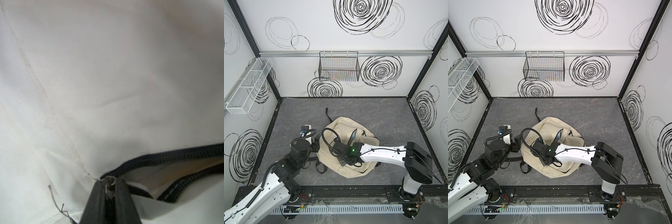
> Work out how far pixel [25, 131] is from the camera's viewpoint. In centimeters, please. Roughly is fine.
11 cm
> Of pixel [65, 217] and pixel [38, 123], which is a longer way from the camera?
pixel [65, 217]
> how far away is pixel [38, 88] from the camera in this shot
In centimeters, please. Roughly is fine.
10 cm
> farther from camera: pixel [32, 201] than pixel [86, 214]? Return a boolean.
true
